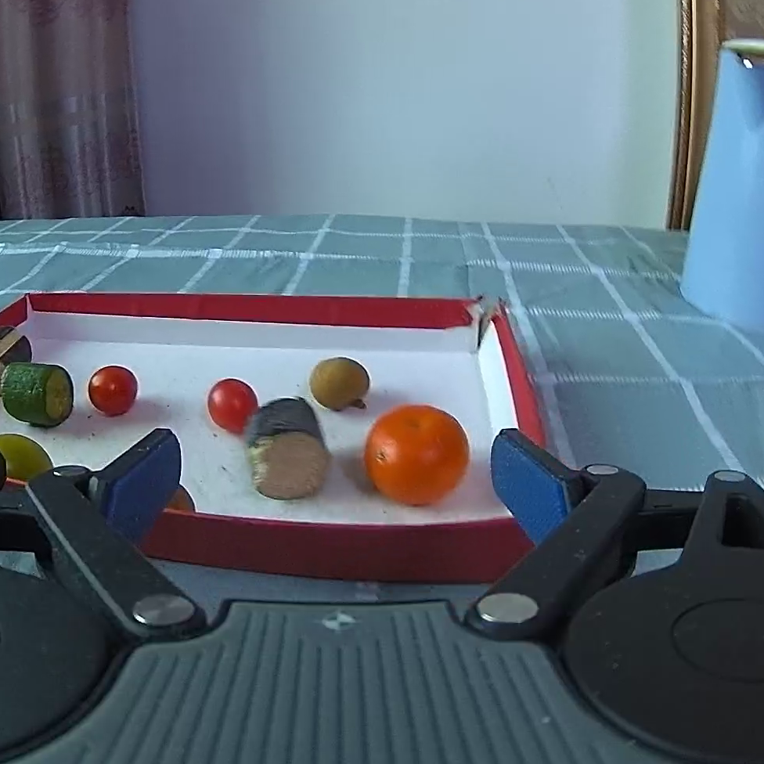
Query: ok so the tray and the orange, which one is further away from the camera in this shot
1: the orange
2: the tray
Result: 1
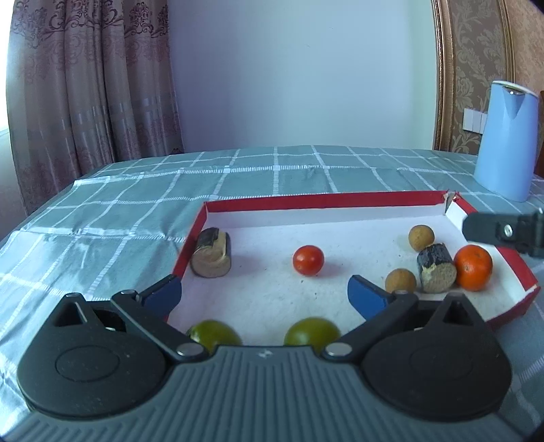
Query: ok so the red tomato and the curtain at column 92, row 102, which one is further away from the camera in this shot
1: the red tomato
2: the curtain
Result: 2
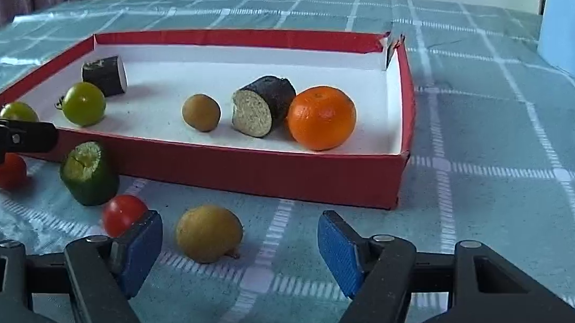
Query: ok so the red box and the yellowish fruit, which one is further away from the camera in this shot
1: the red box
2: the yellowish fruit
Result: 1
